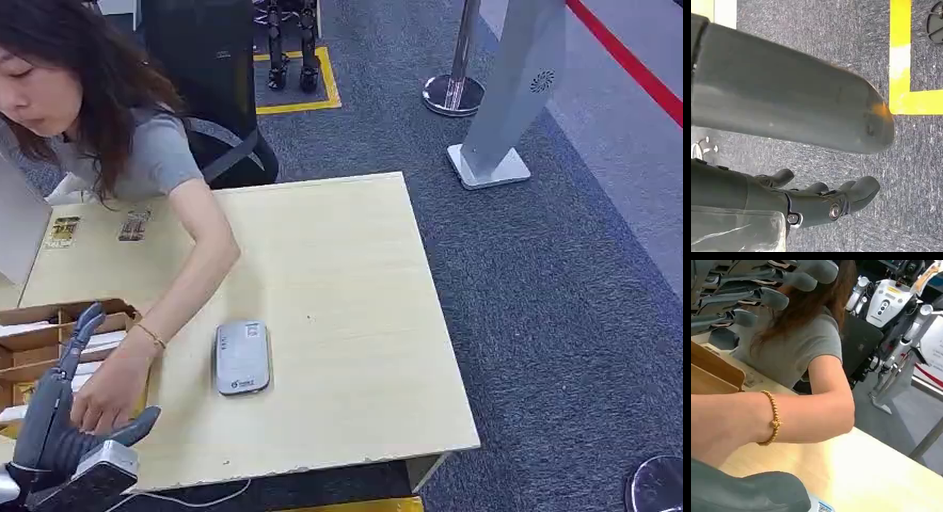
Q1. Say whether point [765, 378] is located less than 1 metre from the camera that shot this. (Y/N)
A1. Y

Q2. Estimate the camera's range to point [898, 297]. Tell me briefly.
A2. Looks like 1.748 metres.

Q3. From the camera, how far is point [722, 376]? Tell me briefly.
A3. Looks like 0.295 metres.

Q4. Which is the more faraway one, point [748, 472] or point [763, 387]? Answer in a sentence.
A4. My answer is point [763, 387].

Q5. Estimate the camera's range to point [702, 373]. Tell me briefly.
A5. 0.272 metres from the camera.

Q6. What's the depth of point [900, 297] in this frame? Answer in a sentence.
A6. That's 1.745 metres.

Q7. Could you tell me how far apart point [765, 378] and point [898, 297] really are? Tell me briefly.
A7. Around 1.452 metres.

